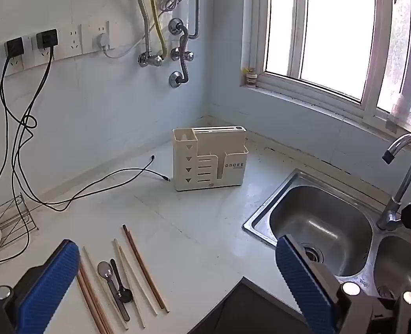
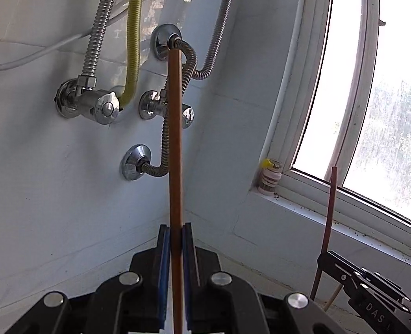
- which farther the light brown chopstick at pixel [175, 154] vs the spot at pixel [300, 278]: the spot at pixel [300, 278]
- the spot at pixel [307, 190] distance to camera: 0.546 m
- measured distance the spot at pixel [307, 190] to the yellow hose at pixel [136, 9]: 0.511 m
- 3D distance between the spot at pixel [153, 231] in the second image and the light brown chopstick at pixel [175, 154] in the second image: 0.470 m
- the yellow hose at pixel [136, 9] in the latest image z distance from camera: 0.219 m
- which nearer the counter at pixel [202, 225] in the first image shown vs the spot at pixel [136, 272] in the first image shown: the spot at pixel [136, 272] in the first image shown
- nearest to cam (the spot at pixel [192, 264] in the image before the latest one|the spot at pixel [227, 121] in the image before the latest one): the spot at pixel [192, 264] in the image before the latest one
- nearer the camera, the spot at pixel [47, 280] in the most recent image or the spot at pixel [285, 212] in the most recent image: the spot at pixel [47, 280] in the most recent image
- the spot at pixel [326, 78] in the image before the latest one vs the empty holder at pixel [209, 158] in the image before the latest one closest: the empty holder at pixel [209, 158] in the image before the latest one
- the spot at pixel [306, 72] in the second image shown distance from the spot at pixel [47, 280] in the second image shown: 0.676 m
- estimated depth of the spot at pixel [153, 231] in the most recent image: 0.542 m
